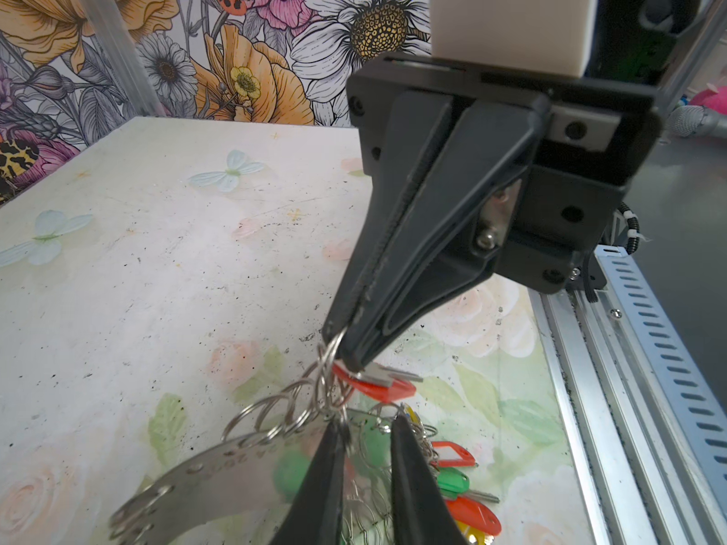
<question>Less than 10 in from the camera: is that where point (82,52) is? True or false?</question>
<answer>false</answer>
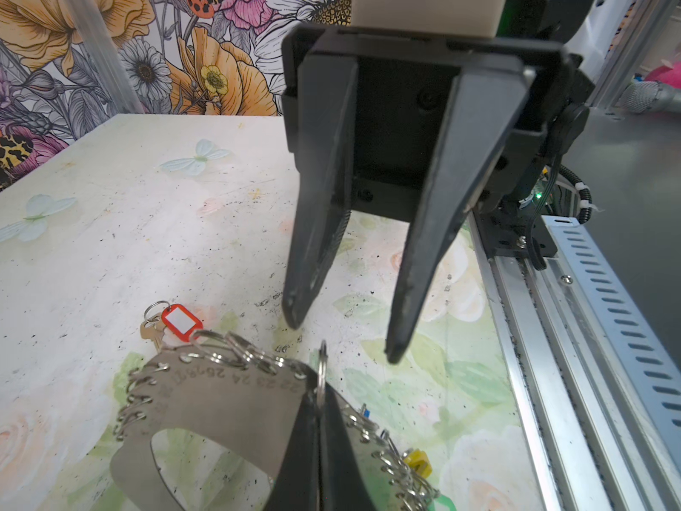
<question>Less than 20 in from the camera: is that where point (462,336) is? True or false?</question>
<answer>true</answer>
